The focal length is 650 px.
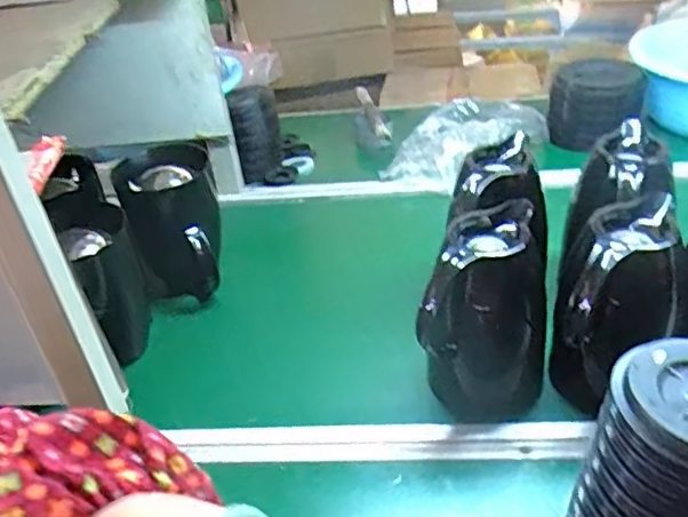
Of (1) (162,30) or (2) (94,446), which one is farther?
(1) (162,30)

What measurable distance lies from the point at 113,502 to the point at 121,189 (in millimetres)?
644

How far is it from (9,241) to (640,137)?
0.69 metres

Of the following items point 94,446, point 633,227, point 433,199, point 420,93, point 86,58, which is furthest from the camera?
point 420,93

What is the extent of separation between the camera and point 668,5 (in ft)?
6.13

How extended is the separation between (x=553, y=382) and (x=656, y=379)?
9.61 inches

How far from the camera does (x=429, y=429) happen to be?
69.0cm

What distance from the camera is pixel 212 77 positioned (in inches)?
42.25

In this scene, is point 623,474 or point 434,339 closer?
point 623,474

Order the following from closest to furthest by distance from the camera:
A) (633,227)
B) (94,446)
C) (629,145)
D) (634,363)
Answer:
1. (94,446)
2. (634,363)
3. (633,227)
4. (629,145)

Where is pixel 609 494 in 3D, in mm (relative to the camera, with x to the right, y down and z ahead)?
(209, 186, 512)

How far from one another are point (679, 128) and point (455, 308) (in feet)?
2.48

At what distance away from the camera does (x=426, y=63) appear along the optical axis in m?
1.98

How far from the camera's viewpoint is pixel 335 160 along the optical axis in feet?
4.18

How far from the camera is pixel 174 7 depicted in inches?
37.36

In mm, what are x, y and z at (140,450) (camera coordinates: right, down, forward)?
(-83, 78, 265)

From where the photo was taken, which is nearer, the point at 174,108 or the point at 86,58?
the point at 86,58

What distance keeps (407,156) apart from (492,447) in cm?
60.1

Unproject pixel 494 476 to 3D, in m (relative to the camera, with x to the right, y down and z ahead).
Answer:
(0.151, 0.219, 0.656)

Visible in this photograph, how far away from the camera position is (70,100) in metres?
1.01

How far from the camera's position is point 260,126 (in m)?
1.14

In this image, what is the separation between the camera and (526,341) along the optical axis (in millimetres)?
713

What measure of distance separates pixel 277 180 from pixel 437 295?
0.65m
